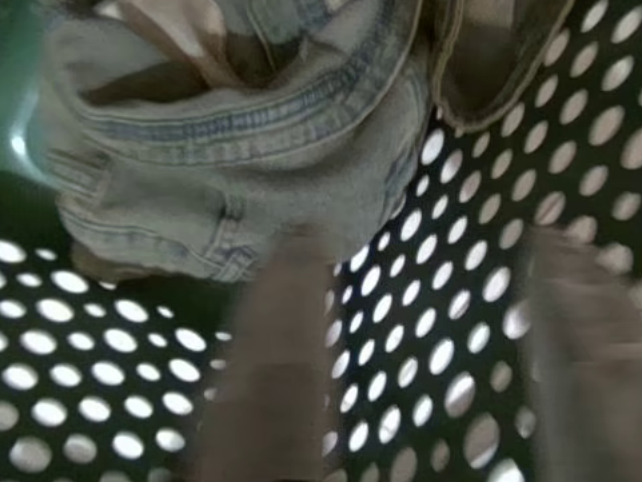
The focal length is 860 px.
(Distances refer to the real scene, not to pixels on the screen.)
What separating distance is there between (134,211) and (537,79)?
0.213 metres

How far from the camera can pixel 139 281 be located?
0.522 m

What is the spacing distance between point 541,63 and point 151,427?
0.831 feet

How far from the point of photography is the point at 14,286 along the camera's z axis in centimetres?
45.8

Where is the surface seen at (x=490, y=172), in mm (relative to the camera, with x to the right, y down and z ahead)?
(75, -30, 377)

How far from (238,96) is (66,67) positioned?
76 millimetres

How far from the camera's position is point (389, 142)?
42.8 centimetres

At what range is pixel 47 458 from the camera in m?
0.373

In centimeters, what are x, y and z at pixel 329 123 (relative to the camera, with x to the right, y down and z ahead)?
(0.4, -5.6, 41.7)

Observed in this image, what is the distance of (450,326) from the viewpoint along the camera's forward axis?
346mm

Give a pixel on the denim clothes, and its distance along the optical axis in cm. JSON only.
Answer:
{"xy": [246, 74], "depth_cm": 42.6}

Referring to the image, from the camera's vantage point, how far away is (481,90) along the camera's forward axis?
0.419m

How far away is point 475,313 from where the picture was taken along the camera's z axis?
0.334 metres

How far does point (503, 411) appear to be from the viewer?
0.286 meters

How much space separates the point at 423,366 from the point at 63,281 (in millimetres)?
233
